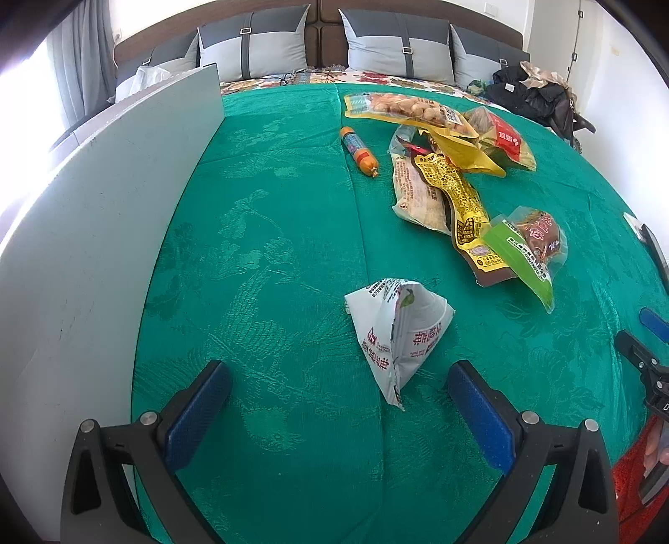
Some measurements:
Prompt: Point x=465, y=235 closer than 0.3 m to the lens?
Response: Yes.

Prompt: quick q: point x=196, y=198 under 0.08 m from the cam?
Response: No.

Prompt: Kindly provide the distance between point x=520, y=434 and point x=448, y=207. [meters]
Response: 0.151 m.

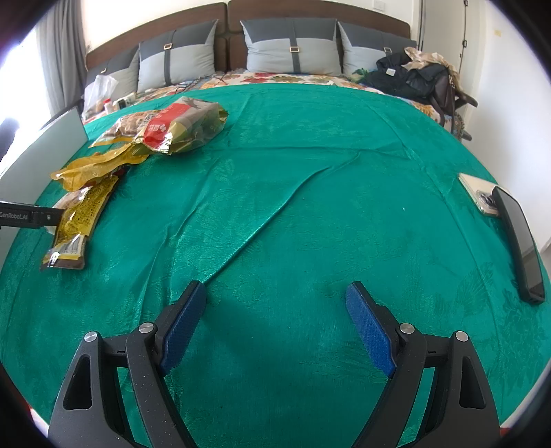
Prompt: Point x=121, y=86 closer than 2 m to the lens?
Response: Yes.

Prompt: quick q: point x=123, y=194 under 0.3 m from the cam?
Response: Yes.

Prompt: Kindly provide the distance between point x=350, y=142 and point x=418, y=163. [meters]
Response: 0.092 m.

